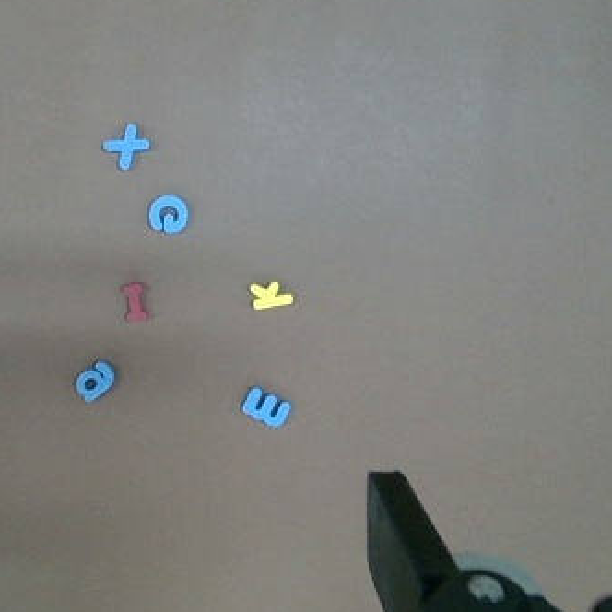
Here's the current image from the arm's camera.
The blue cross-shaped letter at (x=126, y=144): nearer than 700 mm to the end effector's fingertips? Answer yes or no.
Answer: Yes
